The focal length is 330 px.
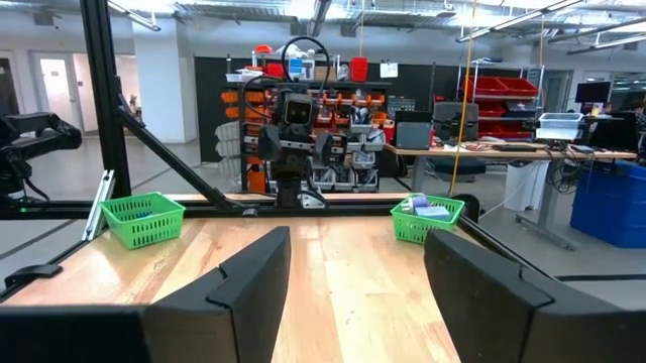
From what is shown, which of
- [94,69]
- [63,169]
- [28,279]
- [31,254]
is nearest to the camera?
[28,279]

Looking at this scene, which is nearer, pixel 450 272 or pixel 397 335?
pixel 450 272

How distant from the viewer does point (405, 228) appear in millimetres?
623

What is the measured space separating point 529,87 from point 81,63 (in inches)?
254.18

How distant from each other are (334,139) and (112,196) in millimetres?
482

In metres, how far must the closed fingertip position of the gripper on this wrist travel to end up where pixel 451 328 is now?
0.038

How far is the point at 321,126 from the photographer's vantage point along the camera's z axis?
237.8cm

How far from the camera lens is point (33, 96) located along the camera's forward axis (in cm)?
448.4

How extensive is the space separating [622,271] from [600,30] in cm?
420.4

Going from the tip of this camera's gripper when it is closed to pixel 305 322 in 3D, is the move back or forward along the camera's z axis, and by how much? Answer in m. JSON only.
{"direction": "forward", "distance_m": 0.279}

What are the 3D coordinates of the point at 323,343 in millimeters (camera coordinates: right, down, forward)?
(-2, 174, 355)

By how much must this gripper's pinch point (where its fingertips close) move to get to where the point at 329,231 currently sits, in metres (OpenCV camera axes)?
(-0.001, 0.078, 0.553)

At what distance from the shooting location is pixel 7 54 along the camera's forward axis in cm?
434.7

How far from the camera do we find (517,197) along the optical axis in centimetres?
335.7

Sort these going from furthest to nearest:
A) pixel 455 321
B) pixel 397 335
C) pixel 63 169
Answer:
pixel 63 169 → pixel 397 335 → pixel 455 321

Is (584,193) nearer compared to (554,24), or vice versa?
(584,193)

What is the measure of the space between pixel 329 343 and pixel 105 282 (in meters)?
0.334

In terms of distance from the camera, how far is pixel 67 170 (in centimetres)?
369.1

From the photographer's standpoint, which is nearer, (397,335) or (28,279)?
(397,335)

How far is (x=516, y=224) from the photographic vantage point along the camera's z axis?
3.055 meters

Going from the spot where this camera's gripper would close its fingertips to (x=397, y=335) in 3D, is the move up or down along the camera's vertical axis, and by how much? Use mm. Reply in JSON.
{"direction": "down", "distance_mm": 153}

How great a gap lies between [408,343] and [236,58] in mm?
4855

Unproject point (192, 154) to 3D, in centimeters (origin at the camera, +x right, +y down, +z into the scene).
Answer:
(-194.2, -42.5, 476.7)

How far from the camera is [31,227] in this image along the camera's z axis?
264.5 centimetres

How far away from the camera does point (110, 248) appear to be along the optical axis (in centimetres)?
56.1

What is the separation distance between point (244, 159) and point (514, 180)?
2730 millimetres

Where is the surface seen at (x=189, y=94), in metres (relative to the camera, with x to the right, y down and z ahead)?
(-2.070, -1.366, 4.957)
